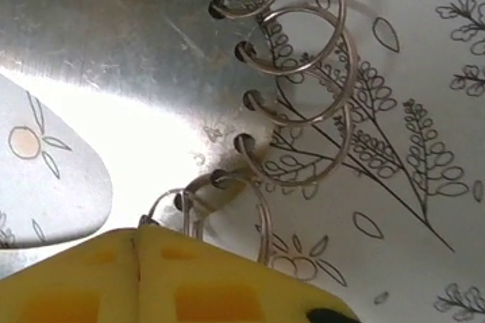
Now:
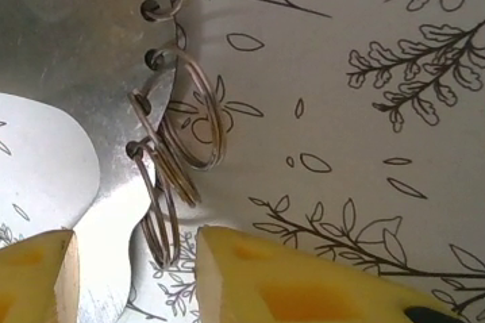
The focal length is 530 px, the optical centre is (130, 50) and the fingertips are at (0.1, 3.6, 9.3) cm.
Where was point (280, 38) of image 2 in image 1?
[400, 241]
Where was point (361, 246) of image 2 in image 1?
out of view
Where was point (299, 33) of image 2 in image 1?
[419, 246]
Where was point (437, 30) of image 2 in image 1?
out of view
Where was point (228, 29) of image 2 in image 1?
[360, 208]
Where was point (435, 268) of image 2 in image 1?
out of view
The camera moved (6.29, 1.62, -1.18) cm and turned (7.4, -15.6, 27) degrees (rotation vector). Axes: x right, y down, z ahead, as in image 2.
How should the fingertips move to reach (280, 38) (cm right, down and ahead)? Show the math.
Same point in image 1: (400, 241)
Lens distortion: small
With the camera's turn undone = (400, 241) rotated by (-7.4, 15.6, -27) degrees = (733, 147)
Parallax in x = 733 - 280 = 453 px
Pixels from centre = 733 - 130 = 603 px
Depth = (focal length · move right - pixels from centre · move ahead) / parallax = (530 · 6.29 - 603 · (-1.18)) / 453 = (3333.7 - (-711.54)) / 453 = 4045.24 / 453 = 8.9 cm
Right of the camera = (x - centre x) · depth / focal length = (280 - 130) · 8.9 / 530 = 2.5 cm
Down from the camera = (y - centre y) · depth / focal length = (38 - 50) · 8.9 / 530 = -0.2 cm
From the fingertips = (right, down, depth) - fingertips = (2.5, -0.2, 8.9) - (0.1, 3.6, 9.3) = (2.4, -3.8, -0.4) cm
If I closed now, would that point be between the fingertips? no
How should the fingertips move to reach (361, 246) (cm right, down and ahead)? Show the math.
Same point in image 1: out of view, so can't triangulate
Depth ≈ 8.7 cm
Right of the camera = (x - centre x) · depth / focal length = (361 - 130) · 8.7 / 530 = 3.8 cm
Down from the camera = (y - centre y) · depth / focal length = (246 - 50) · 8.7 / 530 = 3.2 cm
From the fingertips = (right, down, depth) - fingertips = (3.8, 3.2, 8.7) - (0.1, 3.6, 9.3) = (3.7, -0.4, -0.6) cm
If I closed now, would that point be between the fingertips? maybe
